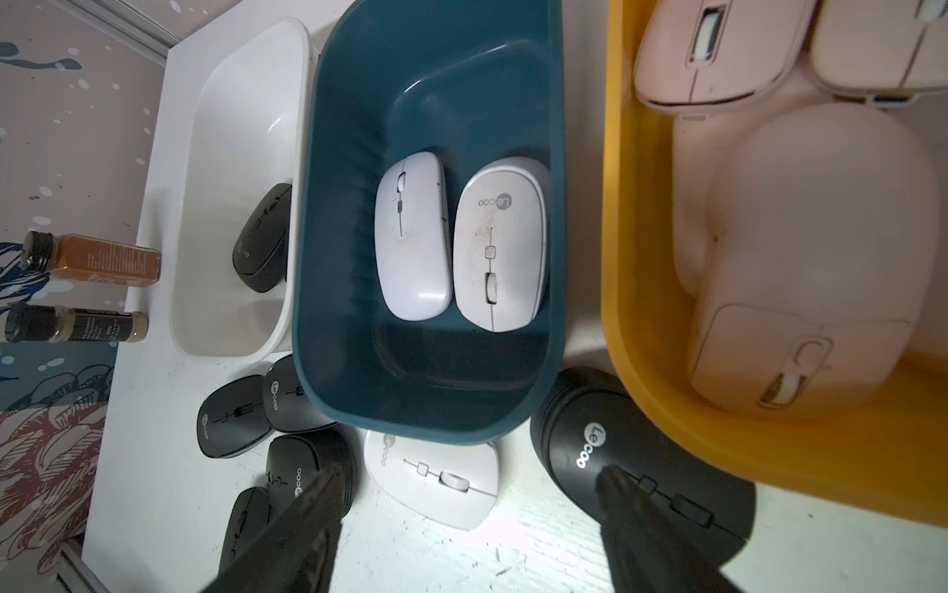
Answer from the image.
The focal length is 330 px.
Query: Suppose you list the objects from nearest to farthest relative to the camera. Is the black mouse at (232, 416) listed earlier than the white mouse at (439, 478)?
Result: No.
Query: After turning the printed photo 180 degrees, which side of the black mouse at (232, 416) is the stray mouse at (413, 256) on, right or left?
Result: Left.
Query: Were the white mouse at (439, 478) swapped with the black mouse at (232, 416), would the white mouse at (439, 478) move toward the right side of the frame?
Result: No.
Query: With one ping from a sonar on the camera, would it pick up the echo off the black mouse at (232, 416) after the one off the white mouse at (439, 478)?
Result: Yes.
